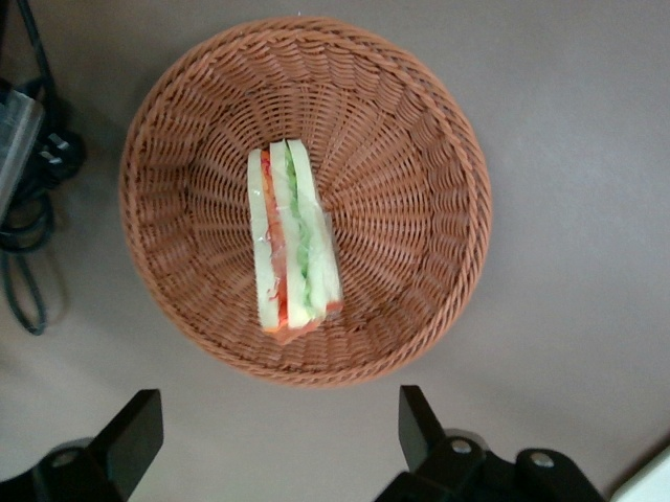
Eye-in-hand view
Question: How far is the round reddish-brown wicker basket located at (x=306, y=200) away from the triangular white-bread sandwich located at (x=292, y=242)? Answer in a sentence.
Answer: The distance is about 0.037 m.

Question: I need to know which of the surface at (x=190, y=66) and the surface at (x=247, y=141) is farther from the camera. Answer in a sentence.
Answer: The surface at (x=247, y=141) is further away.

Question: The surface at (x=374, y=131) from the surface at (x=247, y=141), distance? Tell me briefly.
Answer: About 0.107 m apart.

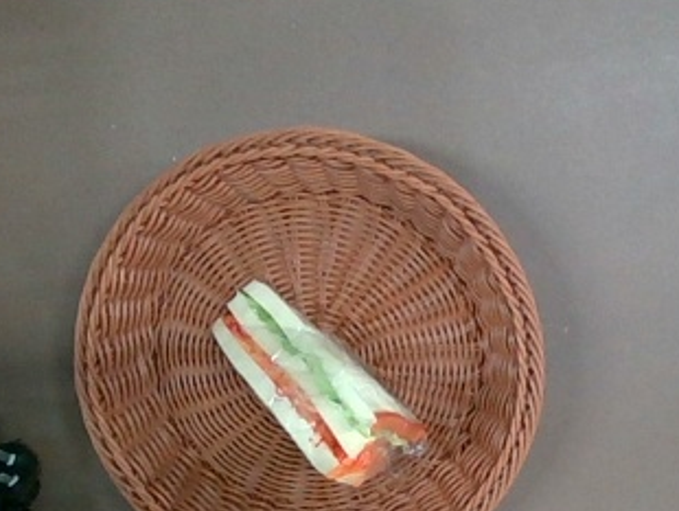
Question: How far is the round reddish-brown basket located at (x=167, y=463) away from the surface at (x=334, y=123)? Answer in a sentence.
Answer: The distance is about 0.251 m.

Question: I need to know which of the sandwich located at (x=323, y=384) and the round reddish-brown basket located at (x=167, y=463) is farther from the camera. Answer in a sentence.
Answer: The round reddish-brown basket is further away.

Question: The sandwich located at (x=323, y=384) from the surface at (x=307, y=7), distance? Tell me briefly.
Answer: About 0.242 m apart.

